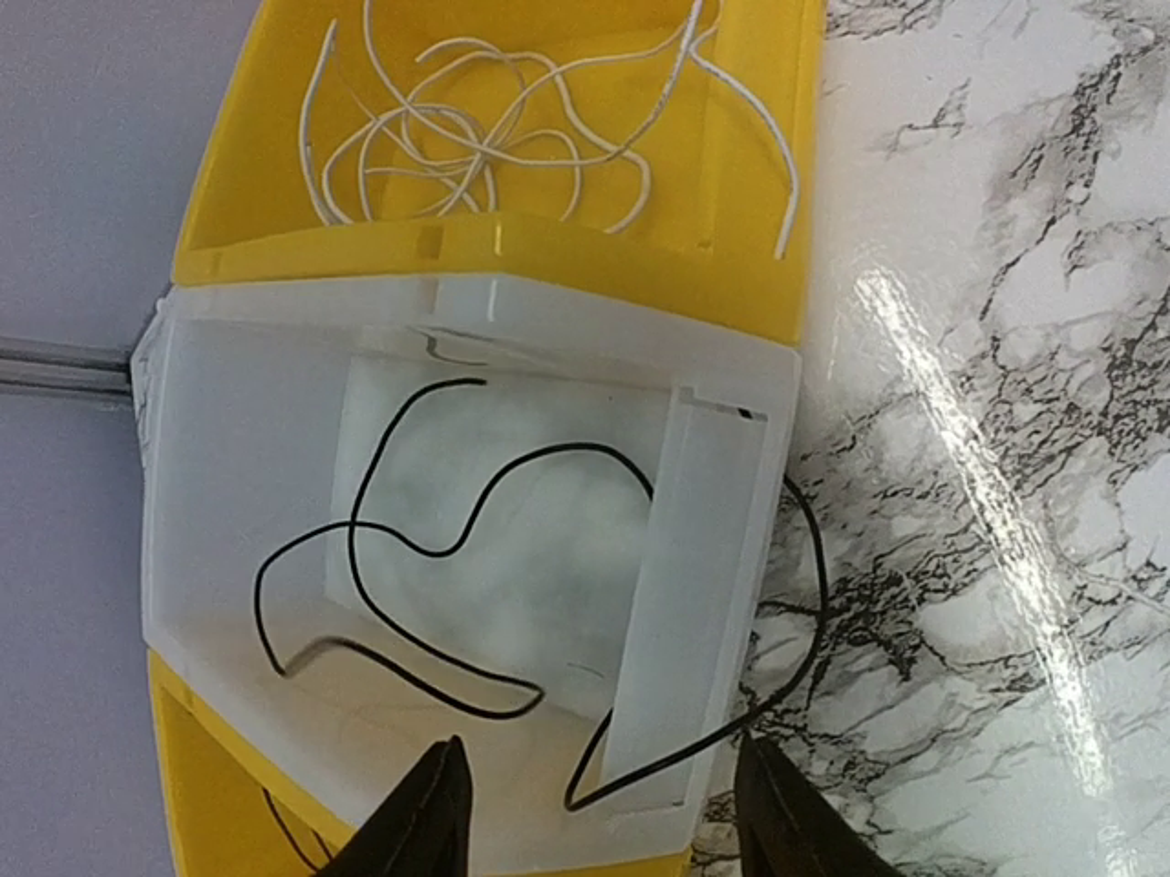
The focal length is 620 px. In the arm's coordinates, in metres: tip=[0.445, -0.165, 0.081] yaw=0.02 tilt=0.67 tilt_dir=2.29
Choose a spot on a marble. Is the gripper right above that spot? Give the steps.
Marble: at (980, 461)
Spot straight below the gripper: (670, 712)
Offset right in the picture ≈ 0.066 m
Offset up in the picture ≈ 0.051 m
Picture right, in the arm's axes = (cos(yaw), sin(yaw)) = (cos(0.02), sin(0.02)) = (1.000, 0.020)
Picture up, in the arm's axes = (-sin(yaw), cos(yaw)) = (-0.020, 1.000)
Move = offset right × picture right + offset up × picture up = 0.066 × (1.000, 0.020) + 0.051 × (-0.020, 1.000) = (0.065, 0.052) m
Goal = tip + move = (0.445, -0.165) + (0.065, 0.052) = (0.510, -0.113) m
Distance to move = √(0.065² + 0.052²) = 0.083 m
Lined up (within 0.02 m)? 0.083 ≥ 0.02, so no
